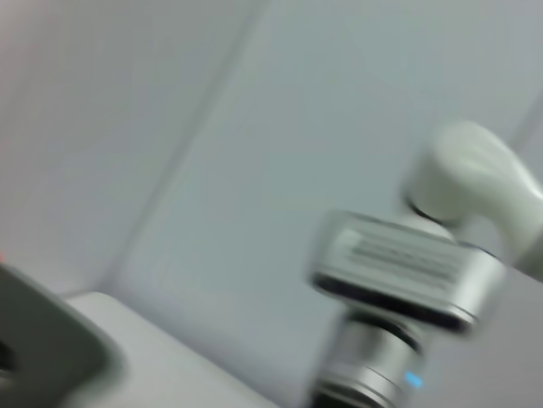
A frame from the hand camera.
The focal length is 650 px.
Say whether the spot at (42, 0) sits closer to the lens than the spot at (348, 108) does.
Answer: yes
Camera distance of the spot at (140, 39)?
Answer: The spot at (140, 39) sits about 66.2 cm away.
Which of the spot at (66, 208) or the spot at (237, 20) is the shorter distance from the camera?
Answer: The closer one is the spot at (66, 208).
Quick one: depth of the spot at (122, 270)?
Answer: The depth is 93.2 cm.
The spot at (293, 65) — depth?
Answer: That's 88.0 cm.
